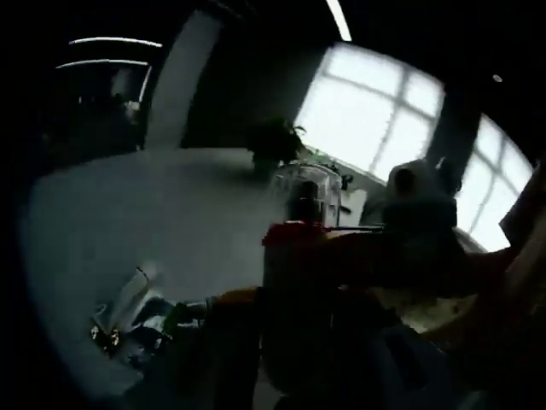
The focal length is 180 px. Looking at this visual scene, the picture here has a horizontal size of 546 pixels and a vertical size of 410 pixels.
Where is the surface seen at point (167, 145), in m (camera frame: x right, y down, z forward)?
(-1.923, -1.008, 2.215)

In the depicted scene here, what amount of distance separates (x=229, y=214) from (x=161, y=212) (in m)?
0.227

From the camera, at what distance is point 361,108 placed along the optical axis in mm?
1849

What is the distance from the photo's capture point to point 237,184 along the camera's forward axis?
2.648 feet

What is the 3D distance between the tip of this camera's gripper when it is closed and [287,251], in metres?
0.042

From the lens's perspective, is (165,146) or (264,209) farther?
(165,146)

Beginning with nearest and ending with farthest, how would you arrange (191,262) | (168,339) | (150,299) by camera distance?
(168,339)
(150,299)
(191,262)

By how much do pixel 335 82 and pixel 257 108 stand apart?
46.18 inches

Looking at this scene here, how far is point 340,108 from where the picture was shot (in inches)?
77.15

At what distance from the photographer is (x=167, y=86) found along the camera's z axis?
62.70 inches

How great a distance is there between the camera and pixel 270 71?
6.809 feet

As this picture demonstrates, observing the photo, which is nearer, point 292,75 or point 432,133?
point 432,133

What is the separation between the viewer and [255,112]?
2346 millimetres

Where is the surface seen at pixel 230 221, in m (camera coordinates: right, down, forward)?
(-0.186, 0.035, 0.541)

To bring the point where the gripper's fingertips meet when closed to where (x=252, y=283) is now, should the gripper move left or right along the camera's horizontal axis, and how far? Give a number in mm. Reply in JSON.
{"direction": "left", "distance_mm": 80}

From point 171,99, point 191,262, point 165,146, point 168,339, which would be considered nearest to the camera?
point 168,339

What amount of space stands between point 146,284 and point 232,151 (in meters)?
1.253

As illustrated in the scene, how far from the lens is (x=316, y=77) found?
193.2 cm

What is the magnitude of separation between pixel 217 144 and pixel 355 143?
2.146 meters

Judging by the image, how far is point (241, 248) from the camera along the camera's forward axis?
459mm

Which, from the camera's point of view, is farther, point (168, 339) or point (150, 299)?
point (150, 299)

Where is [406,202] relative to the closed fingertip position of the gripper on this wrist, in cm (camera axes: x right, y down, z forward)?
(10.8, -5.8, 1.7)

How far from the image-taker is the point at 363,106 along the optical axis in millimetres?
1834

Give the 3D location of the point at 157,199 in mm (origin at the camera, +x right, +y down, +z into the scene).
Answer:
(-442, -36, 480)

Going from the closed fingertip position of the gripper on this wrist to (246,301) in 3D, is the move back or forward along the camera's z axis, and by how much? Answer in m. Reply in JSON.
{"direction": "back", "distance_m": 0.039}

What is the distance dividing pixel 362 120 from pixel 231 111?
193.6 cm

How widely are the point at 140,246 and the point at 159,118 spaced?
2.529m
